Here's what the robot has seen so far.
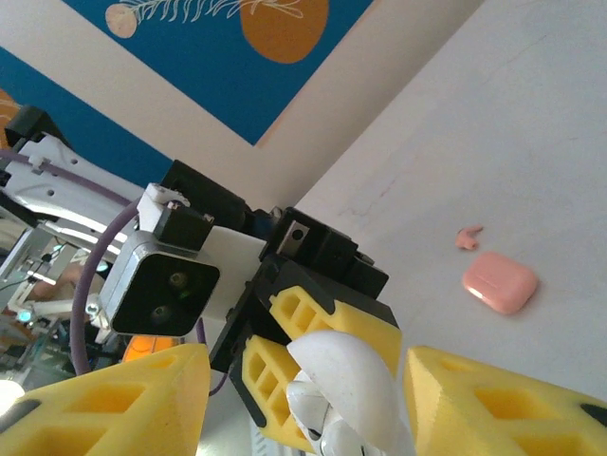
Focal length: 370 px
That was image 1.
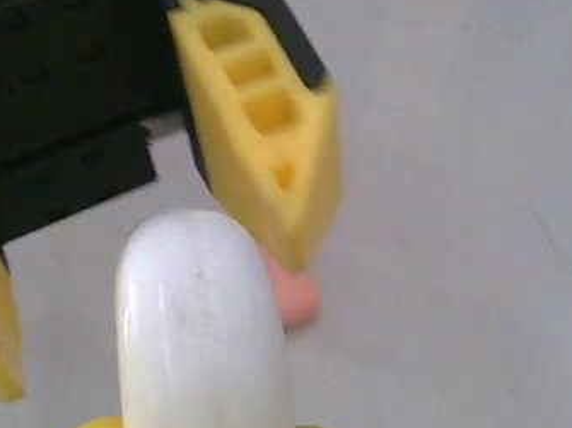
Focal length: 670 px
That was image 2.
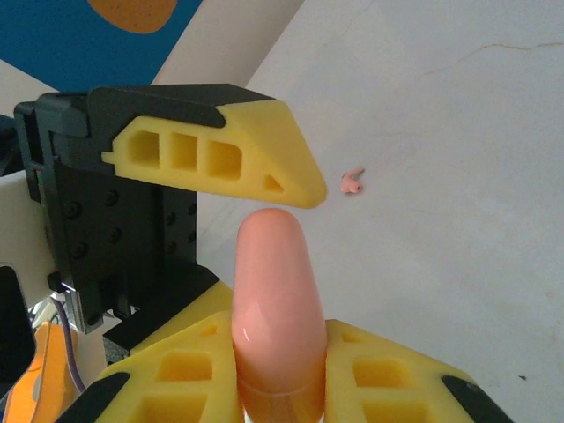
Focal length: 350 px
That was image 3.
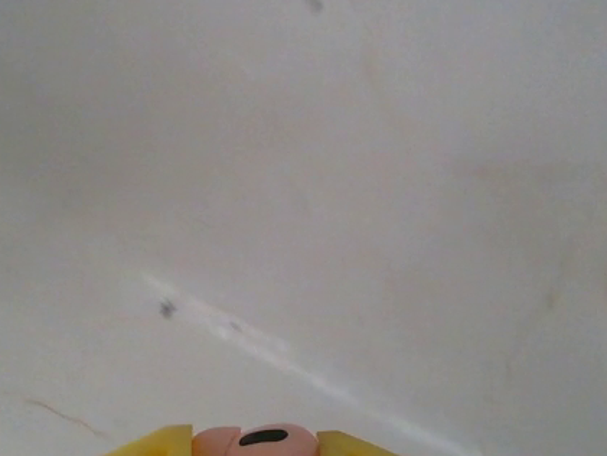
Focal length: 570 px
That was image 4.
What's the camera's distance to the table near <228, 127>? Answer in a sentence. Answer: The table near <228, 127> lies at roughly 186 mm from the camera.
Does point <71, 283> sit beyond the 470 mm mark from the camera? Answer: No
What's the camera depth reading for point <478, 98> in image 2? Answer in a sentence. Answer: Along the camera's viewing axis, point <478, 98> in image 2 is 527 mm out.
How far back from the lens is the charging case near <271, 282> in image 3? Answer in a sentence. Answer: From where the picture was taken, the charging case near <271, 282> in image 3 is about 75 mm away.
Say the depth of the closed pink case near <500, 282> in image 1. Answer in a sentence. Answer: The photo places the closed pink case near <500, 282> in image 1 at a depth of 320 mm.
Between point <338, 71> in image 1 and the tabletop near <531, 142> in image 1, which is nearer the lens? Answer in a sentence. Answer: Out of the tabletop near <531, 142> in image 1 and point <338, 71> in image 1, closest to the camera is the tabletop near <531, 142> in image 1.
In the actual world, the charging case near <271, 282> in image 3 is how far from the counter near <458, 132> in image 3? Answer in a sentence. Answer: A straight line from the charging case near <271, 282> in image 3 to the counter near <458, 132> in image 3 would be 288 mm long.
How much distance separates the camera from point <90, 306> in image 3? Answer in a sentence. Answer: From the lens, point <90, 306> in image 3 is about 144 mm away.
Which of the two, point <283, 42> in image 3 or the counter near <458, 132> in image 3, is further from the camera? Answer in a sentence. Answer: Checking point <283, 42> in image 3 against the counter near <458, 132> in image 3, the farther from the camera turns out to be point <283, 42> in image 3.
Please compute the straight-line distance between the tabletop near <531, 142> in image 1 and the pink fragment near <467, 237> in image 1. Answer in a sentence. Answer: The estimated distance from the pink fragment near <467, 237> in image 1 to the tabletop near <531, 142> in image 1 is 126 mm.
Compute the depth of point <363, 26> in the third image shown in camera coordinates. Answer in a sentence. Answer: The camera is separated from point <363, 26> in the third image shown by 460 mm.
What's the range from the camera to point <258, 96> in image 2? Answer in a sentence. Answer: The estimated depth of point <258, 96> in image 2 from the camera is 143 mm.
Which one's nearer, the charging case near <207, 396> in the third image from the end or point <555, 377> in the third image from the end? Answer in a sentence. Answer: Checking the charging case near <207, 396> in the third image from the end against point <555, 377> in the third image from the end, the one with less depth is the charging case near <207, 396> in the third image from the end.
